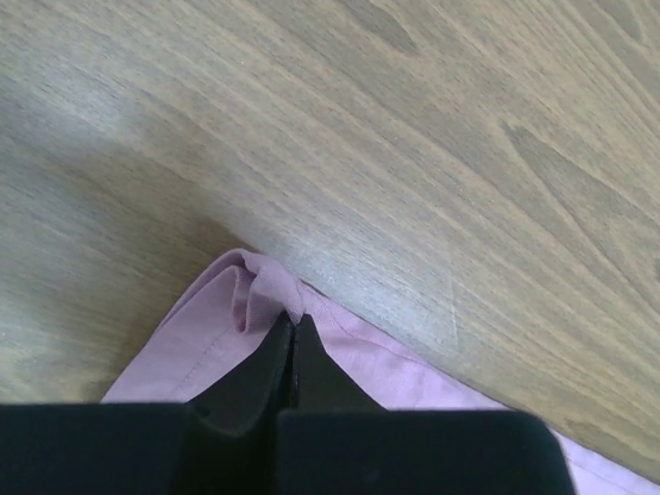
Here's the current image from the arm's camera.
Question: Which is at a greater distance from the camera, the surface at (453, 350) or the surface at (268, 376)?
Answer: The surface at (453, 350).

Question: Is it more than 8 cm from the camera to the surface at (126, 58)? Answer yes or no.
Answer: Yes.

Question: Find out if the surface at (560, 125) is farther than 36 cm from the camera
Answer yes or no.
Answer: No.

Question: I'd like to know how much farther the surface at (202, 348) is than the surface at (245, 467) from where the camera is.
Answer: 11.6 cm.

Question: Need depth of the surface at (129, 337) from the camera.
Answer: 15.5 cm.

